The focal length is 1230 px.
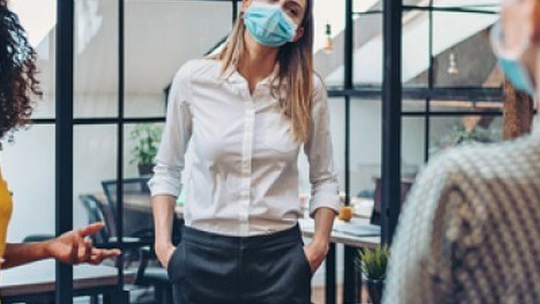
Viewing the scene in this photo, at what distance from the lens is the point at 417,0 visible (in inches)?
351

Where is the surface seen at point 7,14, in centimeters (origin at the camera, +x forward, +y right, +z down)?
(264, -55, -29)

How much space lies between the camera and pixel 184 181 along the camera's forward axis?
3403 mm

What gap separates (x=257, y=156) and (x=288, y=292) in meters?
0.36

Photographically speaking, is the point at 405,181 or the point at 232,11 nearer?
the point at 232,11

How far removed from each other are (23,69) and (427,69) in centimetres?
640

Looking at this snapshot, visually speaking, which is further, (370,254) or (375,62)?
(375,62)

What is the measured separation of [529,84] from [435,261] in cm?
20

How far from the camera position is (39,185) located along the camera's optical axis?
839 cm

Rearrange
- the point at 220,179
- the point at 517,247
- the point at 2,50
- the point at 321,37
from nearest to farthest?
the point at 517,247 < the point at 2,50 < the point at 220,179 < the point at 321,37

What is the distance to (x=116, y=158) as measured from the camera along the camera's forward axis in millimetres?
4208

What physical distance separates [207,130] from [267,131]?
0.52 ft

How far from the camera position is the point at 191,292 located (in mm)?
3187

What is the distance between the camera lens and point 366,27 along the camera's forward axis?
916cm

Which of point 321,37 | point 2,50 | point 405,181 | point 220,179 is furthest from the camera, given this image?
point 321,37

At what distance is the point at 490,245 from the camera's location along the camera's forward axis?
1071 millimetres

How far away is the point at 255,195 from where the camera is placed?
3.17 m

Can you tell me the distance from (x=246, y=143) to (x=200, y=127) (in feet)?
0.46

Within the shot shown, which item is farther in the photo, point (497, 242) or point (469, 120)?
point (469, 120)

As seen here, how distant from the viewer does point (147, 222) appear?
19.7ft

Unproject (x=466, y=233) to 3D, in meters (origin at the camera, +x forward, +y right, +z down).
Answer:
(1.07, 0.17, 0.07)

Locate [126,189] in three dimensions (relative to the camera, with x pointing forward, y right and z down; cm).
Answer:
(453, -52, 14)

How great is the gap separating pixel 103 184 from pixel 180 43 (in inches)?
22.1
